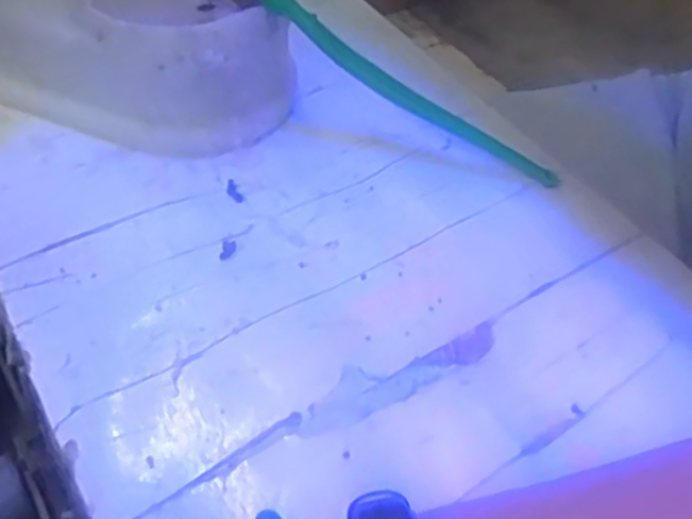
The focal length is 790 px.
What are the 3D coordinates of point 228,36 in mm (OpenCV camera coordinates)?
(-46, -88, 313)

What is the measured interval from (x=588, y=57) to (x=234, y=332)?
1937 mm

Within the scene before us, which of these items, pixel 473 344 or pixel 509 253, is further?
pixel 509 253

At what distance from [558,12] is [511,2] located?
0.129m

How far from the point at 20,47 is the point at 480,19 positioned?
1.874m

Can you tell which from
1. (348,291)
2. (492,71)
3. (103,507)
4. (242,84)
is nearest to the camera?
(103,507)

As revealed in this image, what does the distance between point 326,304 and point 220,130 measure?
9.9 centimetres

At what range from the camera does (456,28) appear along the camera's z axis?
2.029 metres

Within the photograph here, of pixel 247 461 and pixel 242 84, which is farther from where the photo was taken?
pixel 242 84

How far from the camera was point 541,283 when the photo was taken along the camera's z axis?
0.297 meters

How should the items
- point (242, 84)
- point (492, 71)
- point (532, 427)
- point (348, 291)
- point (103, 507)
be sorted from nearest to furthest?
point (103, 507) → point (532, 427) → point (348, 291) → point (242, 84) → point (492, 71)

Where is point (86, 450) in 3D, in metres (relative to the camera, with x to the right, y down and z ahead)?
(-0.077, 0.057, 0.243)

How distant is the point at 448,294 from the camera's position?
0.291m

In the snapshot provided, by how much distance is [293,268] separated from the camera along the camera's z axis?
0.982 feet

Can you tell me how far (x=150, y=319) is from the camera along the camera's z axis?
277 mm

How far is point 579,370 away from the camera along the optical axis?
0.270 meters

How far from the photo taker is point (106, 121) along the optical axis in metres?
0.342

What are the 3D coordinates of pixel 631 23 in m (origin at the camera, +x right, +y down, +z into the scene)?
(0.767, -0.631, 2.069)

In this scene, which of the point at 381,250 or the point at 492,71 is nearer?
the point at 381,250

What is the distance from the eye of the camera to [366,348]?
27.2 centimetres

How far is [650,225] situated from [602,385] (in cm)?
21.4

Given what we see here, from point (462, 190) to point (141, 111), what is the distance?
13.8cm

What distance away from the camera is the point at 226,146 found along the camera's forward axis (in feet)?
1.124
